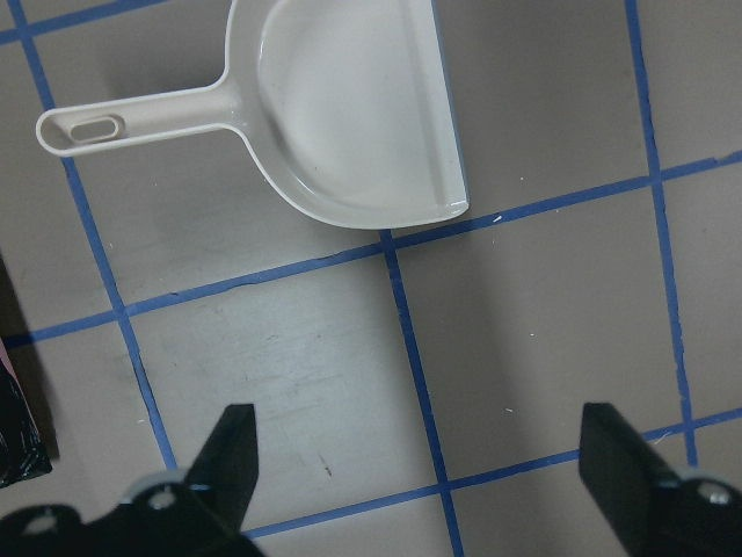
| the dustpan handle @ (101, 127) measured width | 3 cm |
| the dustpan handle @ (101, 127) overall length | 13 cm |
